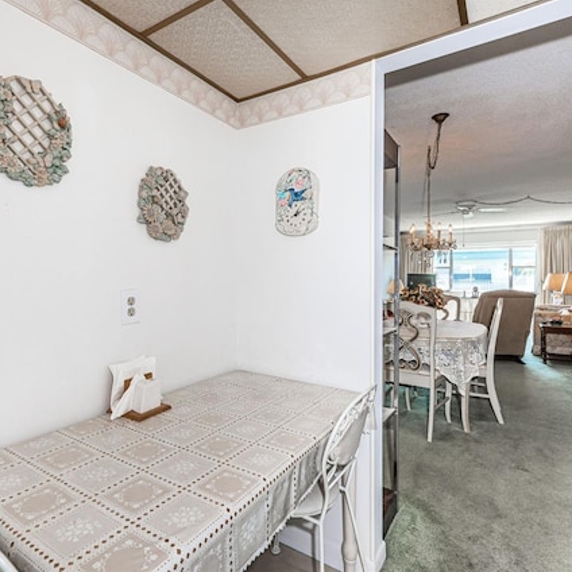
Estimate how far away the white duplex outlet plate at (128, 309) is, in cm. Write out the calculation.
Endpoints: (129, 289), (129, 324)
True size ~ 14.3 cm
Size in the image = 324 - 289 = 35 px
Focal length ~ 370 px
Depth = focal length * true size / size in the image = 370 * 14.3 / 35 = 151.2 cm
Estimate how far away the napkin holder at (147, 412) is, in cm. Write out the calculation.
Endpoints: (124, 380), (171, 408)
True size ~ 19.9 cm
Size in the image = sqrt((171 - 124)**2 + (408 - 380)**2) = 55 px
Depth = focal length * true size / size in the image = 370 * 19.9 / 55 = 133.9 cm
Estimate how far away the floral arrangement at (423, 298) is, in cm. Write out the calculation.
Endpoints: (402, 290), (446, 302)
True size ~ 39.5 cm
Size in the image = sqrt((446 - 402)**2 + (302 - 290)**2) = 46 px
Depth = focal length * true size / size in the image = 370 * 39.5 / 46 = 317.7 cm
